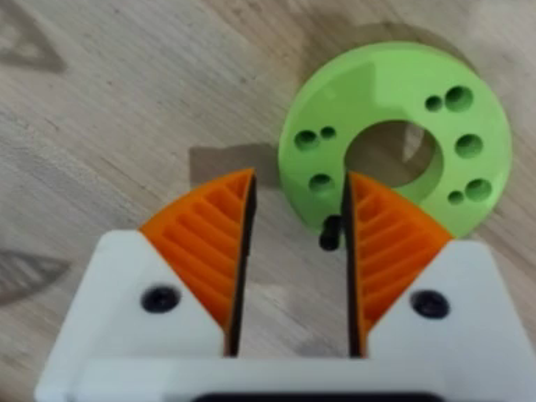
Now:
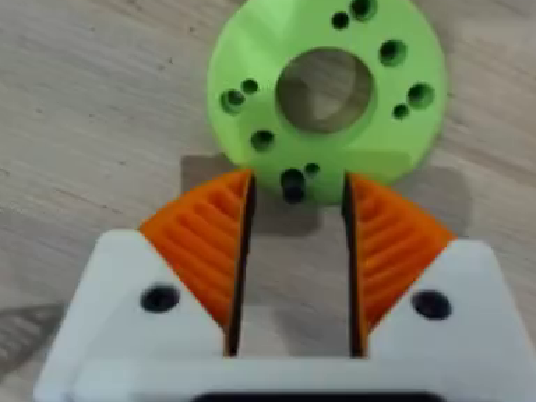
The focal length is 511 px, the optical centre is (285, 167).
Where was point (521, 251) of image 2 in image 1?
hidden
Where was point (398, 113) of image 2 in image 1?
[453, 198]
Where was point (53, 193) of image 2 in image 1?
[97, 161]
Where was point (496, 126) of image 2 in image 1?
[524, 223]
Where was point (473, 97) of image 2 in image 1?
[515, 193]
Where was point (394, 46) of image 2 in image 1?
[472, 138]
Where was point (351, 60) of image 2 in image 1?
[421, 129]
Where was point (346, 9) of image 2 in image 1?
[442, 95]
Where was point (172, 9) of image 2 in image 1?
[273, 31]
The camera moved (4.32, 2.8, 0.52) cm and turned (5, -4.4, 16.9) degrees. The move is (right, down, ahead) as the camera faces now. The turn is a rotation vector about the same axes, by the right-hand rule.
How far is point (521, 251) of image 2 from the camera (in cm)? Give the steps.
Match in image 1: hidden, so can't triangulate
Depth by eye ~ 24.0 cm
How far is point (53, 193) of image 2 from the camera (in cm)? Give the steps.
Match in image 1: (97, 161)
Lens distortion: small
Corrected for the turn = (97, 161) rotated by (-5, 4.4, -16.9) degrees = (151, 253)
Shift in x = 151 - 53 = 98 px
Pixels from centre = 151 - 285 = -134 px
Depth = (focal length * move right - pixels from centre * move ahead) / shift = (511 * 4.32 - (-134) * 0.52) / 98 = (2207.52 - (-69.68)) / 98 = 2277.2 / 98 = 23.2 cm
